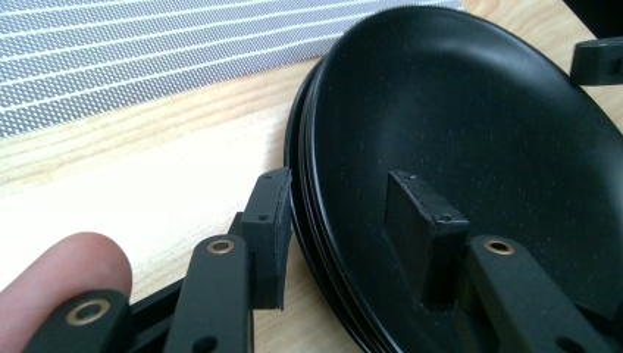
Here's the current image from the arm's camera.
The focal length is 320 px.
depth check: pixel column 597, row 286 vs pixel column 498, row 74, which is farther
Return JSON.
Answer: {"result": "pixel column 498, row 74"}
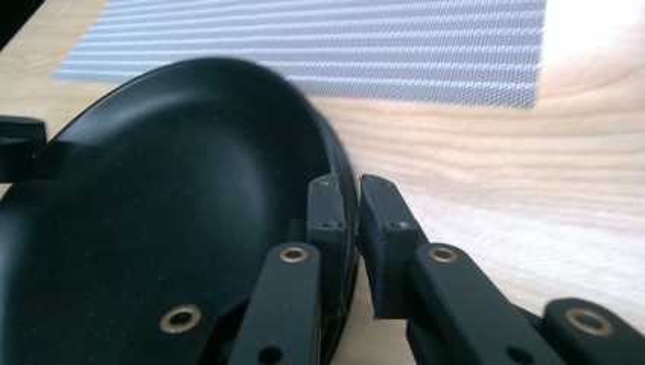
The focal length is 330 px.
depth check: pixel column 489, row 203 vs pixel column 49, row 301, which is farther
Return JSON.
Answer: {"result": "pixel column 49, row 301"}
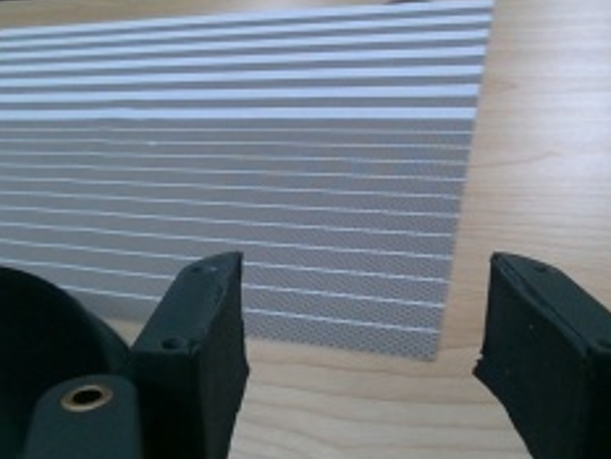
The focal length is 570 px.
depth check: pixel column 218, row 35 vs pixel column 549, row 166, which is farther
Return JSON.
Answer: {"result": "pixel column 218, row 35"}
